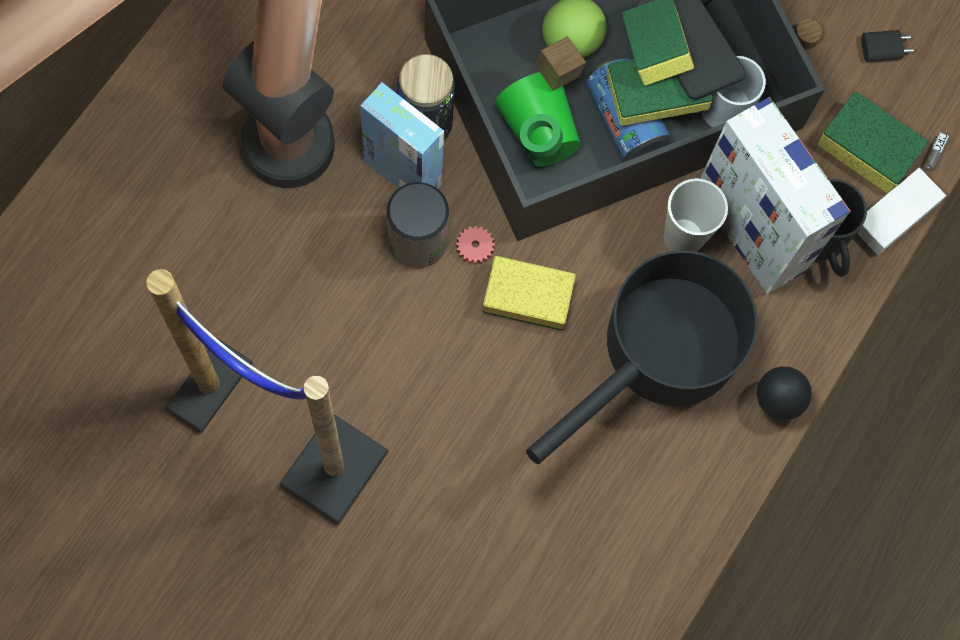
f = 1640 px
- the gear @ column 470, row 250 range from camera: 2.02 m
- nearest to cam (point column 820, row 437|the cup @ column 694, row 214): The cup @ column 694, row 214
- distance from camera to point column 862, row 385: 2.89 m
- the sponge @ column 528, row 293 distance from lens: 1.99 m
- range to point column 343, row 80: 2.09 m
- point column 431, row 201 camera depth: 1.93 m
